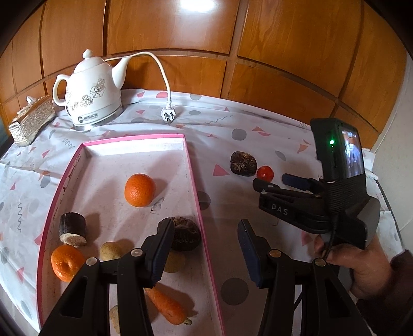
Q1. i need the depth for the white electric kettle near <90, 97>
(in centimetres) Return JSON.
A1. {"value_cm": 23.9}

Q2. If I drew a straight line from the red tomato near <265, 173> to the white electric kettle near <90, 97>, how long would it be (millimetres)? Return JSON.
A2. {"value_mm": 380}

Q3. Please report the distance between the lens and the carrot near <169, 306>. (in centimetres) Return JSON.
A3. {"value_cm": 9.8}

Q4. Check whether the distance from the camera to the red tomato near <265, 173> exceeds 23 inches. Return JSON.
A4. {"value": false}

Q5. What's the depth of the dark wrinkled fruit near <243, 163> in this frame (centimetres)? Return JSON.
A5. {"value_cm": 23.8}

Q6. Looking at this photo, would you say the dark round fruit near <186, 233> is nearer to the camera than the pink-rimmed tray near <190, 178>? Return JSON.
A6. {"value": true}

